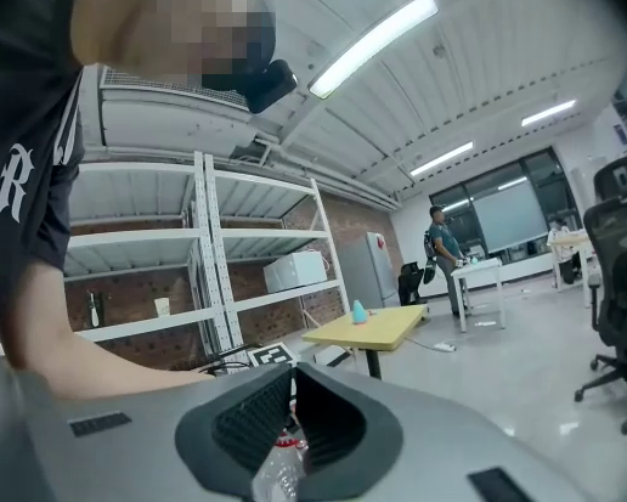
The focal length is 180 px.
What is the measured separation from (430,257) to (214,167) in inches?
126.07

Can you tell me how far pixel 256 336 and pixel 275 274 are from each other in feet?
2.145

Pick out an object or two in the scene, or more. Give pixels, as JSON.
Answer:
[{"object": "jug", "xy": [278, 474]}]

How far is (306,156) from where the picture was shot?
269.4 cm

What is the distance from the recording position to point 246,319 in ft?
5.014

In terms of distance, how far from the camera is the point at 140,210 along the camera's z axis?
1061 millimetres

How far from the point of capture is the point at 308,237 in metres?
1.456

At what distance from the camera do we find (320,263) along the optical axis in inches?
57.53

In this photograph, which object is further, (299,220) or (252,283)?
(299,220)

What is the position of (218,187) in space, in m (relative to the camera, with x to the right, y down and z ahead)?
(-0.685, -0.480, 1.211)

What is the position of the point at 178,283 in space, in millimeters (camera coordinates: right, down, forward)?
(-1093, 244, 1223)

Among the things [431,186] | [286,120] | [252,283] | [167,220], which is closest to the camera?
[167,220]

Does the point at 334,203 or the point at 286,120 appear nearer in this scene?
the point at 286,120

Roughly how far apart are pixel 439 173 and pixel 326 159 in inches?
128.39

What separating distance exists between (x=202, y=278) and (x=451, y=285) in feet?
10.652

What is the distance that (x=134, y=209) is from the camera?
39.92 inches

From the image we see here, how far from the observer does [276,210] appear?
1905mm

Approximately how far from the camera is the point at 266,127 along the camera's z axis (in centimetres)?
195.2
